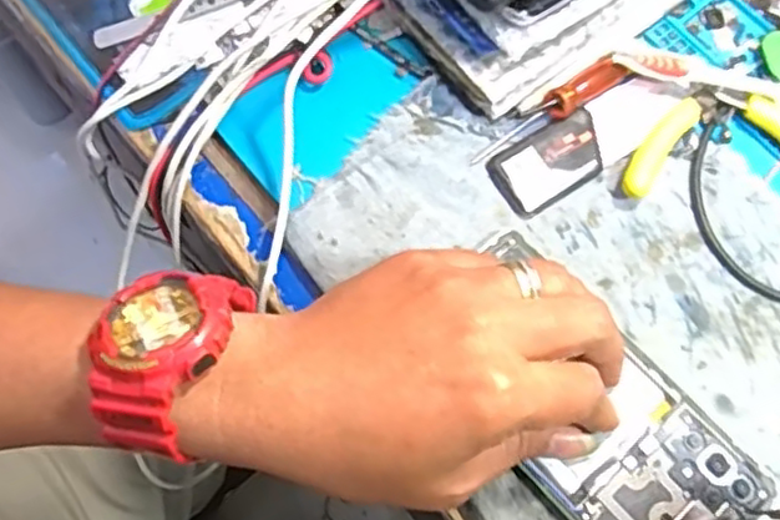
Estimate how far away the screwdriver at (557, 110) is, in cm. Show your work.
Edges: (472, 159), (622, 65)
Physical span across the view ≈ 8.3 cm
Apparent span = √((622 - 472)² + (159 - 65)²) = 177 px
Focal length ≈ 770 px
Depth = focal length · physical span / apparent span = 770 · 8.3 / 177 = 36.1 cm
